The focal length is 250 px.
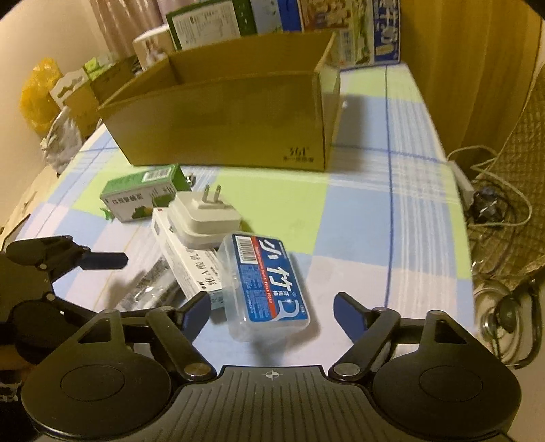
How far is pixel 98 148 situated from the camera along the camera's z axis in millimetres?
484

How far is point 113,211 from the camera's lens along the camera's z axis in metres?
0.294

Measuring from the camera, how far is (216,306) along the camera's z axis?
20.6cm

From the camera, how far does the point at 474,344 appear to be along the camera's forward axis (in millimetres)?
57

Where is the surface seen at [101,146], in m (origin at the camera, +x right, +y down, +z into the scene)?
(-0.407, -0.214, 0.484)

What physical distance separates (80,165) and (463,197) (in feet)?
3.200

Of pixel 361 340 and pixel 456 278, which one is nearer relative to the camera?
pixel 361 340

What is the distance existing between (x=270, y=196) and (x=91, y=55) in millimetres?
2232

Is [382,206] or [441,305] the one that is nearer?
[441,305]

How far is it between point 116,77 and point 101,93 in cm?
17.1

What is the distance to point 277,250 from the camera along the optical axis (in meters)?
0.210

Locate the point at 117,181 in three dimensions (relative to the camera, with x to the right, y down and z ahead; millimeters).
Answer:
(-198, -70, 279)

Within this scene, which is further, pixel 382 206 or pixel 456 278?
pixel 382 206

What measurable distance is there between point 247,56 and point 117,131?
0.843 ft

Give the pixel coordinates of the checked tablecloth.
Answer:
(358, 211)

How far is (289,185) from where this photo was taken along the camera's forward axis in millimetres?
297

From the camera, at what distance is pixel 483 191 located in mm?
587

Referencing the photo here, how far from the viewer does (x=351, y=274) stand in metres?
0.221
